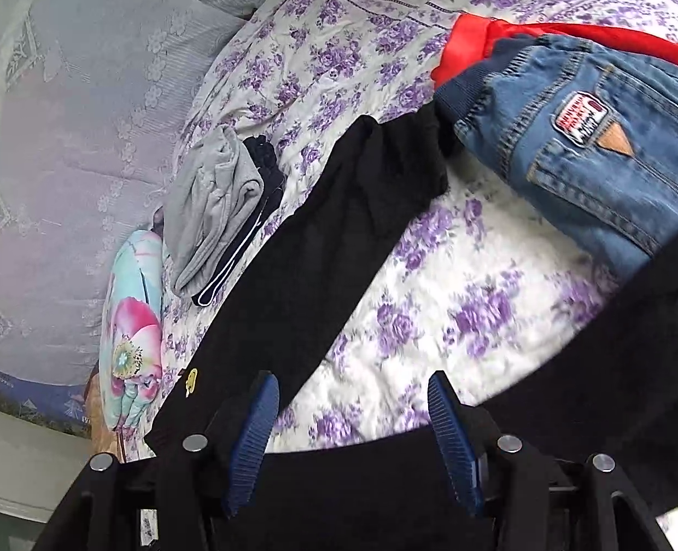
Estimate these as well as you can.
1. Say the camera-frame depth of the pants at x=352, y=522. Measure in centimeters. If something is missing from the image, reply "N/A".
The camera sees the pants at x=352, y=522 at a depth of 20 cm.
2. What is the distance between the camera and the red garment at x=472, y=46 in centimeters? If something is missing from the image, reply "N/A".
Relative to the camera, the red garment at x=472, y=46 sits at a depth of 23 cm.
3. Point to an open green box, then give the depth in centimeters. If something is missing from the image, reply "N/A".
N/A
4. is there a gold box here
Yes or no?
no
